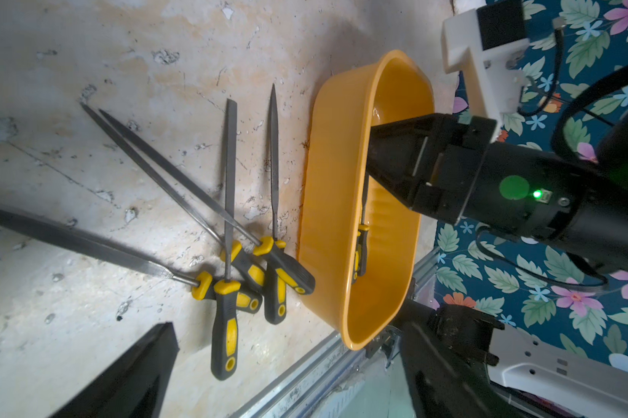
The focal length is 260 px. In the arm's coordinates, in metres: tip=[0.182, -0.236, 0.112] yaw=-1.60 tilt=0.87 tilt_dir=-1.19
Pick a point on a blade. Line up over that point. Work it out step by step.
Blade: at (51, 233)
Where the gripper would land: (173, 257)
Error right in the picture ≈ -0.055 m
Error up in the picture ≈ 0.028 m
Picture right, in the arm's axes = (cos(yaw), sin(yaw)) = (cos(-1.60), sin(-1.60)) = (-0.029, -1.000)
Picture up, in the arm's axes = (-sin(yaw), cos(yaw)) = (1.000, -0.029)
Move = error right × picture right + error up × picture up = -0.055 × (-0.029, -1.000) + 0.028 × (1.000, -0.029) = (0.030, 0.054) m
Target = tip + move = (0.182, -0.236) + (0.030, 0.054) = (0.212, -0.182) m
Distance to move = √(0.030² + 0.054²) = 0.062 m
Lined up to begin with (within 0.02 m)? 0.062 ≥ 0.02, so no
